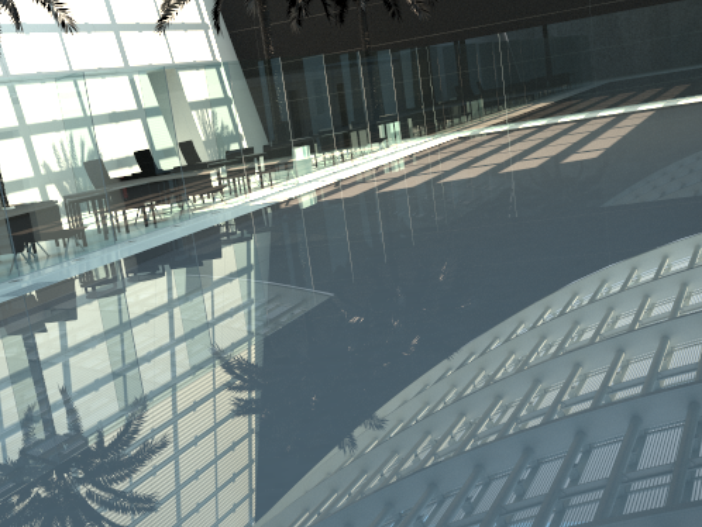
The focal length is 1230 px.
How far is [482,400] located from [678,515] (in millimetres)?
2192

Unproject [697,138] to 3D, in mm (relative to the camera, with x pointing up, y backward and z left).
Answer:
(2087, -22818, -6007)

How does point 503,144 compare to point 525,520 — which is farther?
point 503,144

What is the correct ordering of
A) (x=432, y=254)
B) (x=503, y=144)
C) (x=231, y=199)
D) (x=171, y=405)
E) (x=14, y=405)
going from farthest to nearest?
(x=503, y=144) > (x=231, y=199) > (x=432, y=254) > (x=14, y=405) > (x=171, y=405)

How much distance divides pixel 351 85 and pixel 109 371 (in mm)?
23100

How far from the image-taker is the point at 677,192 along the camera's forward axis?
15289mm

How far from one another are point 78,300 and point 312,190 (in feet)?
38.5

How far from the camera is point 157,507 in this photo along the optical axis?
225 inches

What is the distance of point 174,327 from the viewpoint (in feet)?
35.9

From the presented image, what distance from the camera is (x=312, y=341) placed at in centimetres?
932

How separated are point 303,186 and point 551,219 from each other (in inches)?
486

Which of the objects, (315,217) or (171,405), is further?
(315,217)

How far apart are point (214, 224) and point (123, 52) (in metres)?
15.5

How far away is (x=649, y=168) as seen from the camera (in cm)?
1880

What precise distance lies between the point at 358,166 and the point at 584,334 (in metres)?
22.3

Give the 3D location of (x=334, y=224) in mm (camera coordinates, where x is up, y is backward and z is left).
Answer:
(524, -17772, 242)

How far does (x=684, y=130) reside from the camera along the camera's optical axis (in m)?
25.4

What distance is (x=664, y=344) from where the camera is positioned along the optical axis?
299 inches

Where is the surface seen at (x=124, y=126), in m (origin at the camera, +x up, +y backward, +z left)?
(2.20, -20.30, 3.68)

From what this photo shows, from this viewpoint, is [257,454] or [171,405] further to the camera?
[171,405]

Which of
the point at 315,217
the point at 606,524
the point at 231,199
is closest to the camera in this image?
the point at 606,524

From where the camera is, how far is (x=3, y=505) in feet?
20.0

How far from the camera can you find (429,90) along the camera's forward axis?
1532 inches
